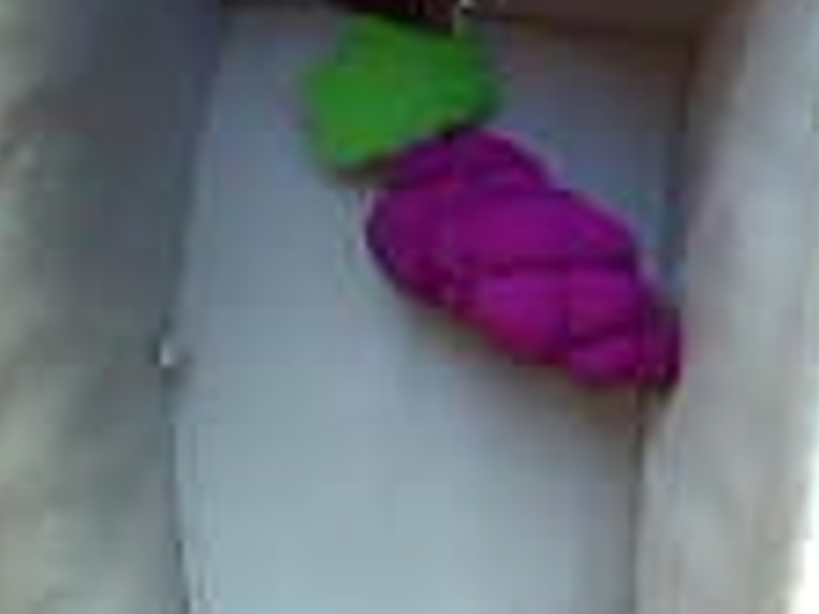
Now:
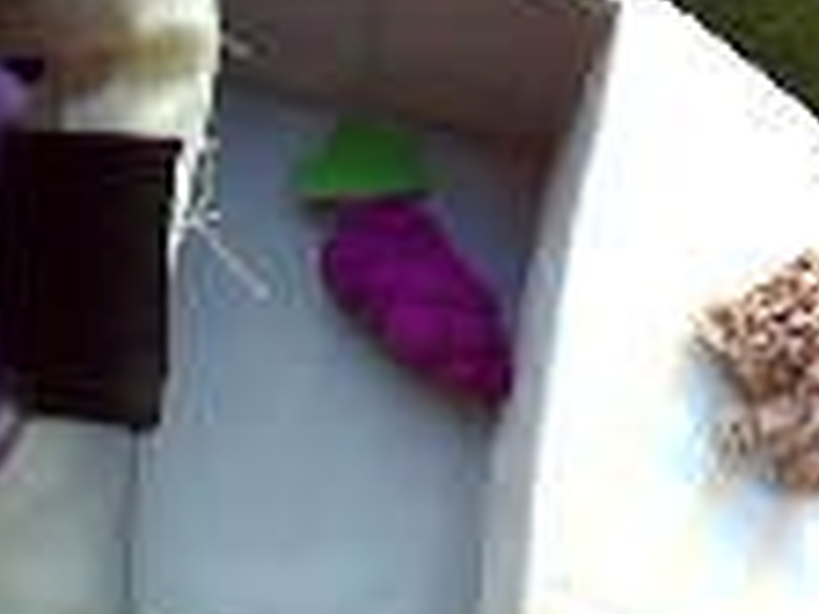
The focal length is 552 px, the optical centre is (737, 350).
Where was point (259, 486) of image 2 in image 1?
[338, 522]
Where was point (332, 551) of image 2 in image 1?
[441, 598]
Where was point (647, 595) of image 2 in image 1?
out of view
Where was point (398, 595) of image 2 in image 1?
out of view
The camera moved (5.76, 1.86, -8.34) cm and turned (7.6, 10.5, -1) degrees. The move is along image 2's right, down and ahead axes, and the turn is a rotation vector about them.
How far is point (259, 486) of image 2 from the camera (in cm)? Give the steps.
Match in image 1: (338, 522)
Lens distortion: too large to triangulate
Estimated depth ≈ 23.3 cm
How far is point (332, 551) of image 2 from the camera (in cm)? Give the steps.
Match in image 1: (441, 598)
Lens distortion: too large to triangulate
Estimated depth ≈ 24.9 cm
